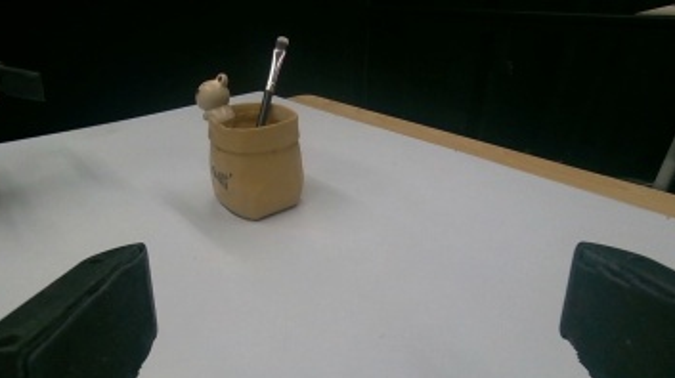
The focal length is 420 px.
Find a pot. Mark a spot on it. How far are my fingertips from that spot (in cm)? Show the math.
Where the fingertips would meet: at (351, 260), depth ≈ 11.2 cm
Pot: at (257, 159), depth ≈ 31.6 cm
Ahead = object depth - fingertip depth = 31.6 - 11.2 = 20.4 cm
Right of the fingertips ≈ -5.5 cm
Down from the fingertips ≈ -6.2 cm
Distance = sqrt(ahead^2 + right^2 + down^2) = sqrt(20.4^2 + (-5.5)^2 + (-6.2)^2) = 22.0 cm
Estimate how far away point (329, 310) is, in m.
0.25
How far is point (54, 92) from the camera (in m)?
0.66
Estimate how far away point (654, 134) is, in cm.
168.8
